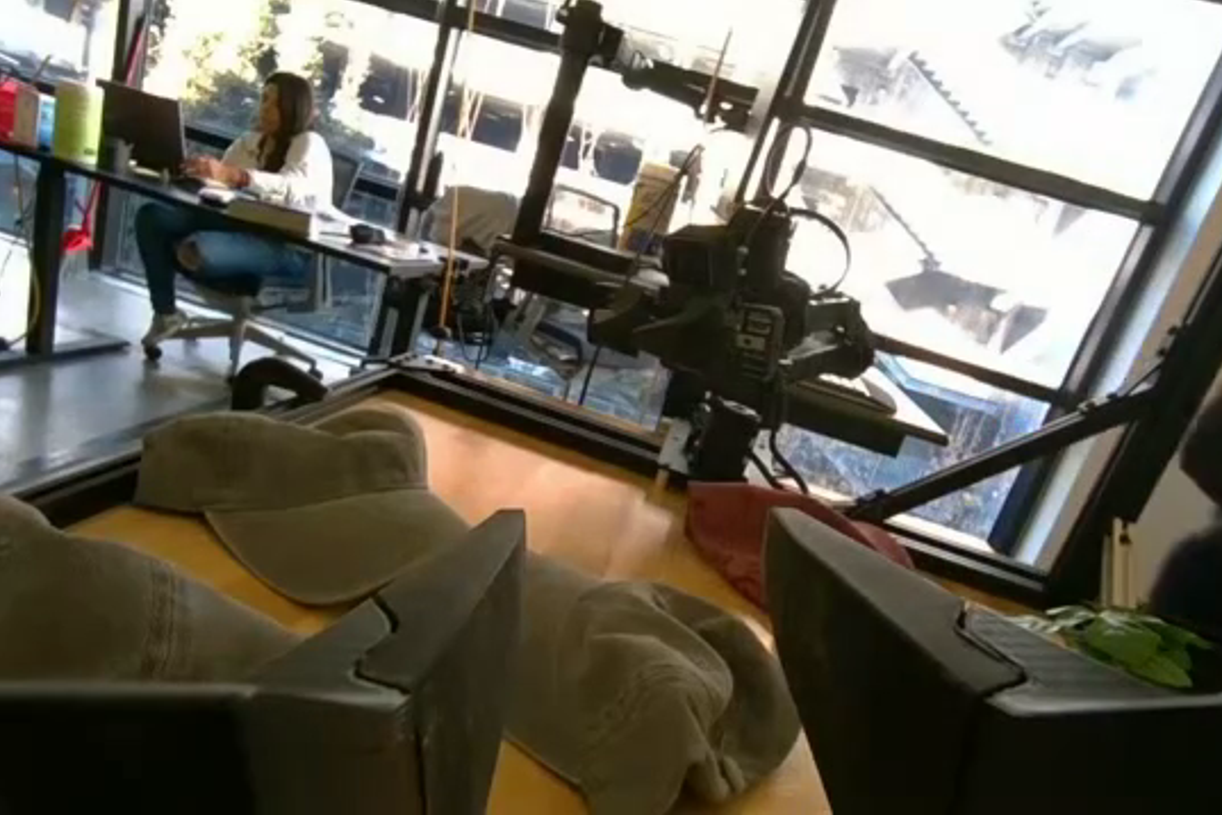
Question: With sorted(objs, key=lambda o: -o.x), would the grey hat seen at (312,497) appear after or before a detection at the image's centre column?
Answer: After.

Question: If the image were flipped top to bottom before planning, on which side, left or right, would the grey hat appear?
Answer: Left.

